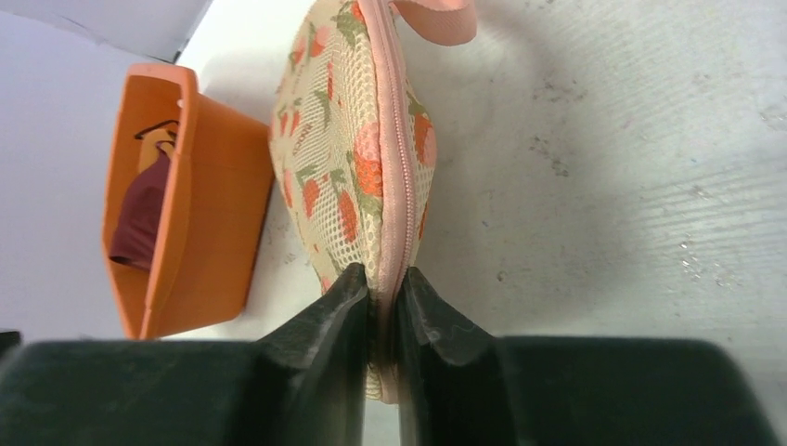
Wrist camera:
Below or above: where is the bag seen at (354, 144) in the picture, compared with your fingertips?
The bag seen at (354, 144) appears above the fingertips in the picture.
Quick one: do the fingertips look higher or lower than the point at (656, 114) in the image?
The fingertips are lower in the image.
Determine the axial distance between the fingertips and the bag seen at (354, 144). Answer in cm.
That'd be 1.7 centimeters.
